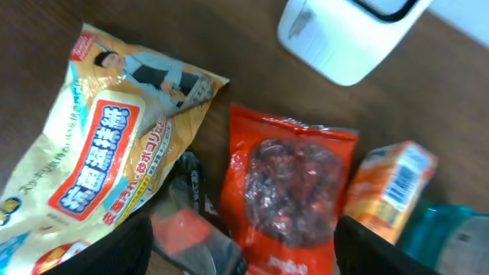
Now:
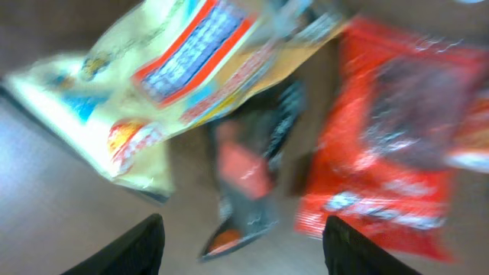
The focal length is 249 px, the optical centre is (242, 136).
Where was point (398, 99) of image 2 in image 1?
[280, 174]
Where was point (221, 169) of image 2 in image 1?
hidden
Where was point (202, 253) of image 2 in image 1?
out of view
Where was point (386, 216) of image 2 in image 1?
out of view
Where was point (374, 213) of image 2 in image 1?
out of view
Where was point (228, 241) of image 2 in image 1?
out of view
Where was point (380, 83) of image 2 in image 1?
[262, 159]
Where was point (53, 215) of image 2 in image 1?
out of view
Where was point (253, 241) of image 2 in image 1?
out of view
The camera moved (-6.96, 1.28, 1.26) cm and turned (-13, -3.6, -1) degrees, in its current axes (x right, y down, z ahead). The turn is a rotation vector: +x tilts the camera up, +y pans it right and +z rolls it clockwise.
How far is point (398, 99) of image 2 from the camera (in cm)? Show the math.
In image 1: (280, 174)
Lens distortion: small
Corrected for the turn = (280, 174) rotated by (13, 3.6, 1) degrees = (296, 118)
Disparity in x = 296 − 398 = -102 px
Pixels from centre = 296 − 242 = 54 px
Depth = (focal length × move right − pixels from centre × move ahead) / disparity = (249 × (-6.96) − 54 × 1.26) / (-102) = (-1733.04 − 68.04) / (-102) = -1801.08 / (-102) = 17.7 cm
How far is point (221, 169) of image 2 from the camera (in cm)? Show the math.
In image 1: hidden, so can't triangulate
Depth ≈ 20.5 cm
